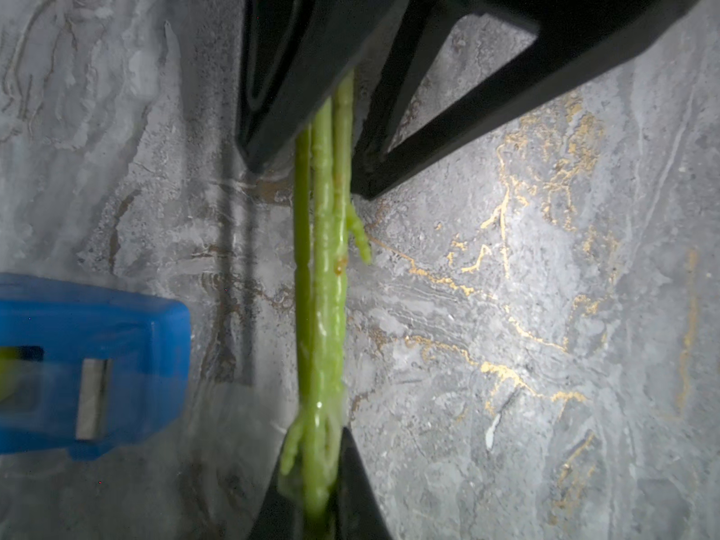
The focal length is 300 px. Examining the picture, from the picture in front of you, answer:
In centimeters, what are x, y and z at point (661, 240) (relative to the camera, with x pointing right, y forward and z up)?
(12.8, 14.5, 1.2)

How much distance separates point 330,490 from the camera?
0.069 metres

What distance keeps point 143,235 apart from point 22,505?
133 millimetres

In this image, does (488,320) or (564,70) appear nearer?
(564,70)

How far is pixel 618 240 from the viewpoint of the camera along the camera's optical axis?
5.65 inches

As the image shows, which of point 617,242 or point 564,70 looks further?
point 617,242

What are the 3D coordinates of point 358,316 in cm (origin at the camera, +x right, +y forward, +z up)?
(-0.2, 13.6, -1.9)

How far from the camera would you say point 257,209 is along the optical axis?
0.425 feet

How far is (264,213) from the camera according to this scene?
0.426 feet

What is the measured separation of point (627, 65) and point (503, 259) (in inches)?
3.64

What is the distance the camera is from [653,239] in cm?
14.5

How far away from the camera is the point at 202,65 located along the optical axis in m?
0.124

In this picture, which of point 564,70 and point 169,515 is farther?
point 169,515

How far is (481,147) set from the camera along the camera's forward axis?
0.447ft

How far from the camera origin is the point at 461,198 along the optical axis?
0.137m

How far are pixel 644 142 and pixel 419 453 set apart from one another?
0.159 metres

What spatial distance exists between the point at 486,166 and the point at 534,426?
4.28 inches

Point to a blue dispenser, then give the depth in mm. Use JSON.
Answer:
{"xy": [124, 365], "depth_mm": 100}
